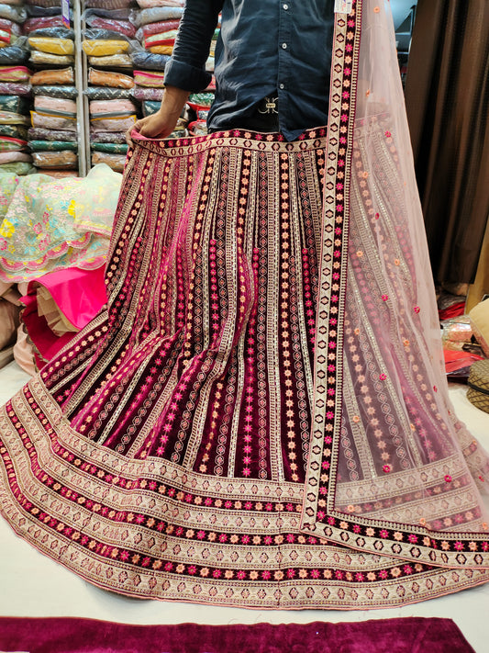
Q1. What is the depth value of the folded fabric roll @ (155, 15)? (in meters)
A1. 3.31 metres

